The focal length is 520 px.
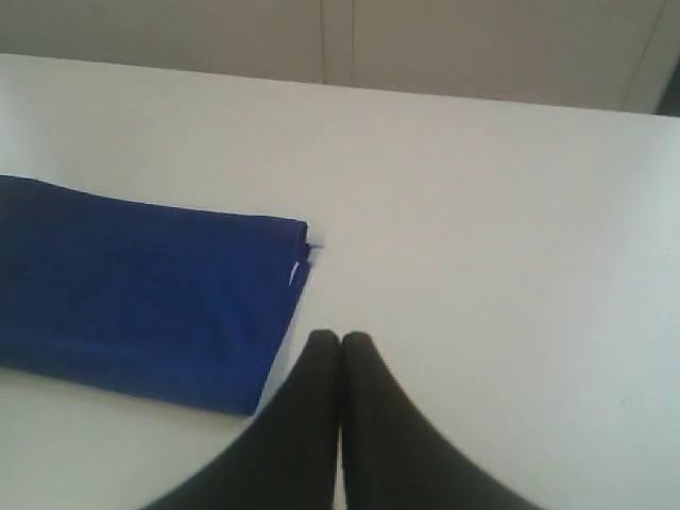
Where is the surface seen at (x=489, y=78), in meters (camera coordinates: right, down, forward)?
(0.287, -0.296, 1.004)

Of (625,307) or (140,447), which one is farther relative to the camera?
(625,307)

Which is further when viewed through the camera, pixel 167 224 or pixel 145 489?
pixel 167 224

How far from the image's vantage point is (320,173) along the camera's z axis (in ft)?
1.78

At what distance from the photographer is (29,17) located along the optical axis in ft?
3.19

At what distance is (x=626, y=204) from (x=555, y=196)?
0.06 meters

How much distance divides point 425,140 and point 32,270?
0.40 meters

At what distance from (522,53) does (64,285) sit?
854 mm

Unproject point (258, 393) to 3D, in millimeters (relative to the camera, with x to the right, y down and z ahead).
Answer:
(-55, 110, 362)

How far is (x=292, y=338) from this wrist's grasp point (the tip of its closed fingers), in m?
0.29

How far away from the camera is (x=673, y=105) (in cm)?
101.8

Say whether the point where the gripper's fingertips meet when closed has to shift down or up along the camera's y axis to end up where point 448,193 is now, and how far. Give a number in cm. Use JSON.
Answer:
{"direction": "up", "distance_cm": 7.1}

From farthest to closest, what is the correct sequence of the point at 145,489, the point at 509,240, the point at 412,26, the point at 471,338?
1. the point at 412,26
2. the point at 509,240
3. the point at 471,338
4. the point at 145,489

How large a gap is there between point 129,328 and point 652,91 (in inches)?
40.22

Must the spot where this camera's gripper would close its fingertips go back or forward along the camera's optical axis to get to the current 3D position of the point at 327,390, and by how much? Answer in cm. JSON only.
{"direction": "back", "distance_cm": 3.1}

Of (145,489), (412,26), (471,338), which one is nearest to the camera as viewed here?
(145,489)

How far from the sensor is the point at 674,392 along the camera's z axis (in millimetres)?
365

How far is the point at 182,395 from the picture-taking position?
36.3cm

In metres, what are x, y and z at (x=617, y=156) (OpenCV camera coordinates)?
(0.292, -0.080, 0.553)

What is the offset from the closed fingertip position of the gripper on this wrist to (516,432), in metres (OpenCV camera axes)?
(0.118, 0.099, 0.227)

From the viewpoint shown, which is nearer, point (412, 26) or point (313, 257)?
point (313, 257)

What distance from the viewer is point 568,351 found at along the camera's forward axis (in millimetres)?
390

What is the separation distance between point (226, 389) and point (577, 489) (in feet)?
0.76

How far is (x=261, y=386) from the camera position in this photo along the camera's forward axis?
14.47 inches

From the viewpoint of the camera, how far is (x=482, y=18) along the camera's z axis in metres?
0.93

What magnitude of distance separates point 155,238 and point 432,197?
0.26m

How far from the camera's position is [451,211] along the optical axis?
1.635 ft
